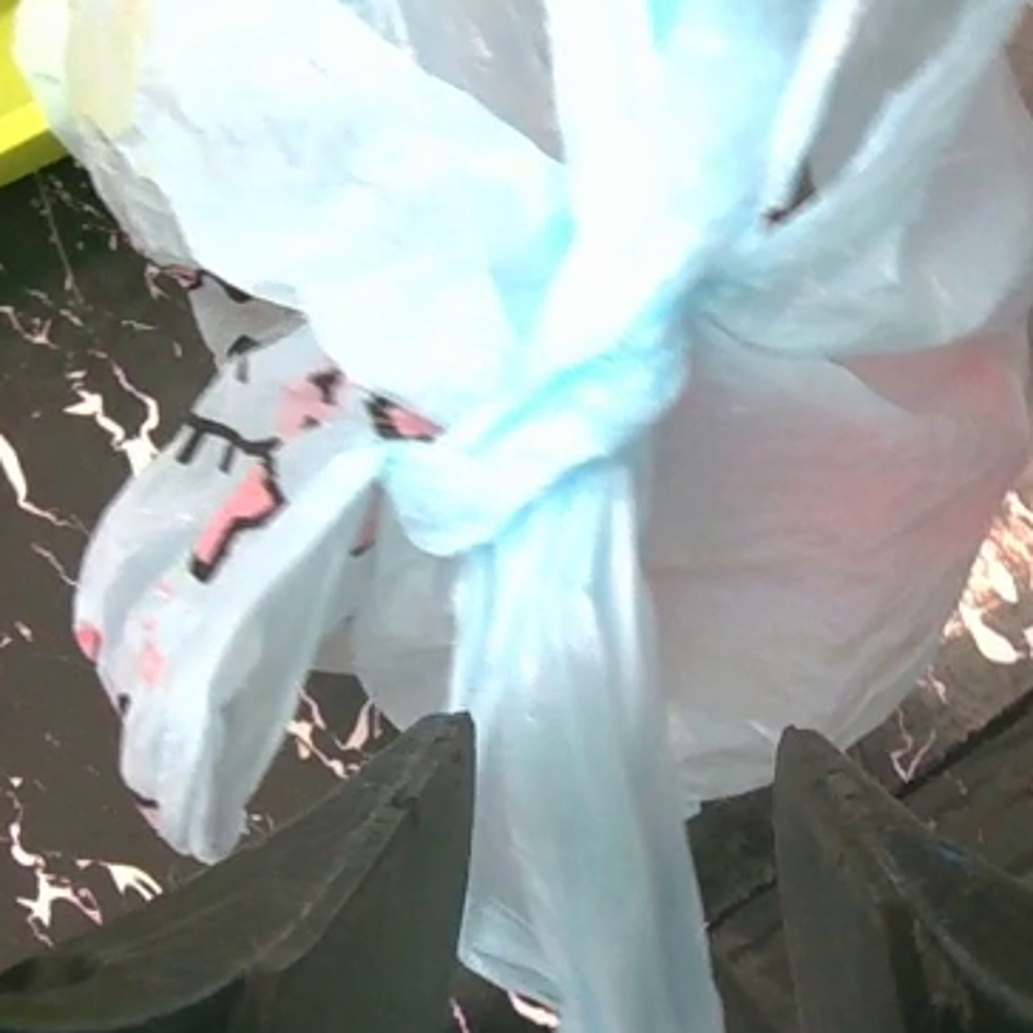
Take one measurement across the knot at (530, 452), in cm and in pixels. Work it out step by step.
Physical span ≈ 4.1 cm
Opposite edges: (397, 515), (683, 382)
Span in the image = √((683 − 397)² + (515 − 382)²) = 315 px
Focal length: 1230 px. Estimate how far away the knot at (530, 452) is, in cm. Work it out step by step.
Depth = focal length × physical span ÷ span in the image = 1230 × 4.1 ÷ 315 = 16.0 cm
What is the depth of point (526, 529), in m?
0.159
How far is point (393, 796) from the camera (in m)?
0.114
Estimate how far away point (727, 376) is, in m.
0.198
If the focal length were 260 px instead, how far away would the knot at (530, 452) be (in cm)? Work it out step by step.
Depth = focal length × physical span ÷ span in the image = 260 × 4.1 ÷ 315 = 3.4 cm
